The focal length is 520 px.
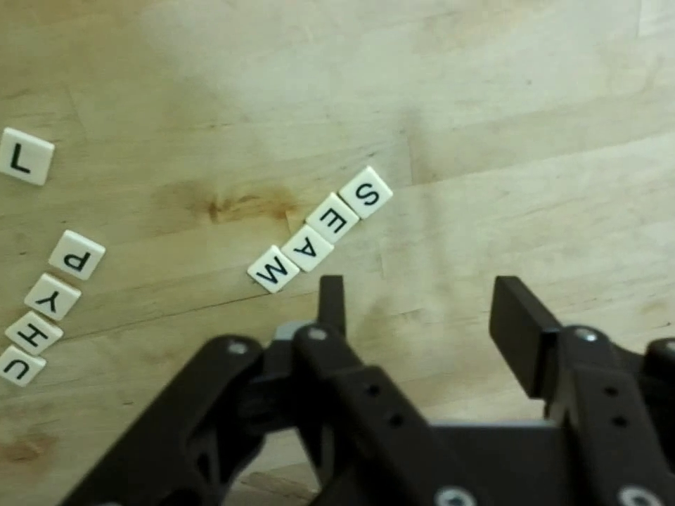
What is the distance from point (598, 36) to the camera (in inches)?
8.81

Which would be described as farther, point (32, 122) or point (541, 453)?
point (32, 122)

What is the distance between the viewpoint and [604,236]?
27.0cm

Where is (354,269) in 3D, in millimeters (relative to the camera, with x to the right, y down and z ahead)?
(8, 8, 257)

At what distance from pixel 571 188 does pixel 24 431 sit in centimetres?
30.9

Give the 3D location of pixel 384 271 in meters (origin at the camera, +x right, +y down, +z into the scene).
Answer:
(0.023, 0.009, 0.260)

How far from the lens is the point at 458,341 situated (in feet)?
0.942

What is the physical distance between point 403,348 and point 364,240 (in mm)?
71

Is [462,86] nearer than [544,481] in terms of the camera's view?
No

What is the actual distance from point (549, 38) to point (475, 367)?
0.174 metres

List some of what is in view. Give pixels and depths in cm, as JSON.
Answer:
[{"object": "wooden tabletop", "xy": [538, 176], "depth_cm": 25.0}]

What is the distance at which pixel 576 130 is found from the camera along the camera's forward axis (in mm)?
242

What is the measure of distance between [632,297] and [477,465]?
0.816 ft

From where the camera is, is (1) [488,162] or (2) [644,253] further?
(2) [644,253]

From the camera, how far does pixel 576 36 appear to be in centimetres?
22.2

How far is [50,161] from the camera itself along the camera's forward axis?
0.696ft

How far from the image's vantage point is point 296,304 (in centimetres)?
26.1

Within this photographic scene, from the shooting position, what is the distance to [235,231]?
23.9cm
